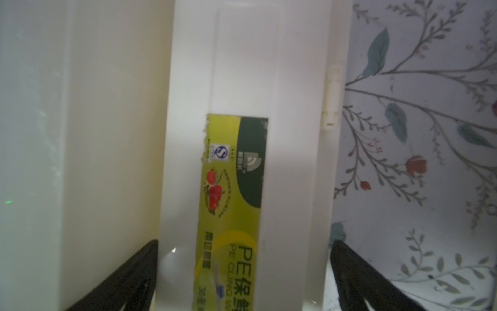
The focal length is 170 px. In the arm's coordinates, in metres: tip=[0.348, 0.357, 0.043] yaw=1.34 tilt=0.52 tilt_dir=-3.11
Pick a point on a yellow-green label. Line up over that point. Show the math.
Yellow-green label: pixel (235, 138)
Spot straight below the gripper: (247, 251)
Offset right in the picture ~ -0.004 m
Offset up in the picture ~ 0.056 m
Picture right, in the arm's axes = (cos(yaw), sin(yaw)) = (cos(1.34), sin(1.34)) = (0.229, 0.973)
Picture up, in the arm's axes = (-sin(yaw), cos(yaw)) = (-0.973, 0.229)
Move = offset right * picture right + offset up * picture up = -0.004 * (0.229, 0.973) + 0.056 * (-0.973, 0.229) = (-0.055, 0.009) m
Goal = tip + move = (0.348, 0.357) + (-0.055, 0.009) = (0.293, 0.366) m
Distance to move = sqrt((-0.055)**2 + 0.009**2) = 0.056 m
Lined up before moving (within 0.02 m)? 0.056 >= 0.02, so no
